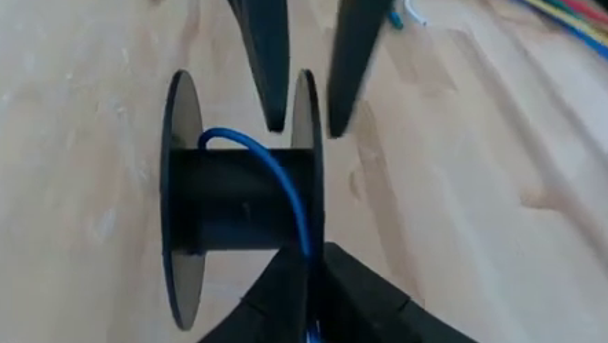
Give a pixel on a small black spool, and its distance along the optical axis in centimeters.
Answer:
(231, 201), 10.8 centimeters

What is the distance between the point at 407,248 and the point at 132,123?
0.481 ft

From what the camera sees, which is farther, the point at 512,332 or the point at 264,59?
the point at 512,332

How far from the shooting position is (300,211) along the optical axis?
0.340ft

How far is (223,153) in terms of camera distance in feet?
0.376

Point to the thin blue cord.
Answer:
[297, 205]

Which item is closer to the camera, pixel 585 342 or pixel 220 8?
pixel 585 342

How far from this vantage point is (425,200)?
0.230m

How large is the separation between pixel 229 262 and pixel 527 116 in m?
0.234

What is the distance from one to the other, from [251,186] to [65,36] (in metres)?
0.208

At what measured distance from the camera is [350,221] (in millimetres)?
209

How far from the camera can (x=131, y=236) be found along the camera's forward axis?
17.5cm

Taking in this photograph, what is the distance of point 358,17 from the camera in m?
0.105

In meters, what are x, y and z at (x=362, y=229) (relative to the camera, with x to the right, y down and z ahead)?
(0.027, 0.027, 0.207)

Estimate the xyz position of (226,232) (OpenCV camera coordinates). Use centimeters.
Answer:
(-2.0, 1.5, 10.9)

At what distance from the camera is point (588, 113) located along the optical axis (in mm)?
329

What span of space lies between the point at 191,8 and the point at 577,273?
27.7cm

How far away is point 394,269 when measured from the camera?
196 millimetres
